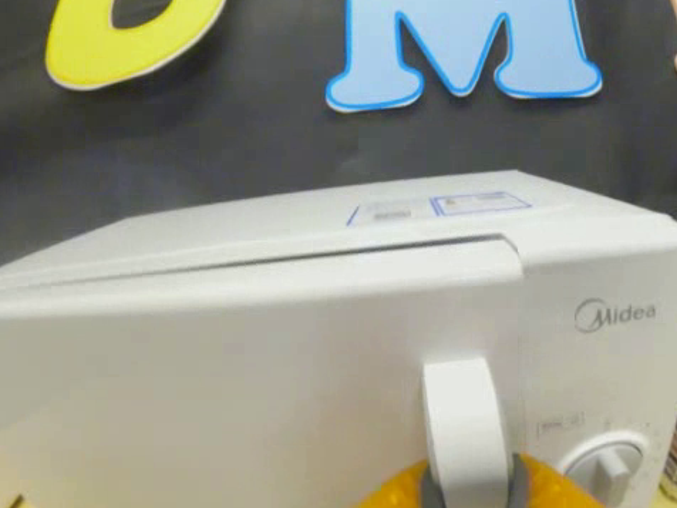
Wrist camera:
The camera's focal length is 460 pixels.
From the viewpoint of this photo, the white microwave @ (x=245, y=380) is 16.4 centimetres away.
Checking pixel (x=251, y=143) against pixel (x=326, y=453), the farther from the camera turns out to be pixel (x=251, y=143).
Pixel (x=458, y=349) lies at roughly 14.9 centimetres from the camera.
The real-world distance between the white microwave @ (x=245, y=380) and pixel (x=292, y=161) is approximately 42.8 centimetres.
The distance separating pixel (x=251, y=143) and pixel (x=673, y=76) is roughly 59.6 centimetres.
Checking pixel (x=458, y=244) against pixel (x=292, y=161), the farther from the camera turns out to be pixel (x=292, y=161).
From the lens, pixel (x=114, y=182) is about 55.9 centimetres away.
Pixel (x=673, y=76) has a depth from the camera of 47.5 centimetres.
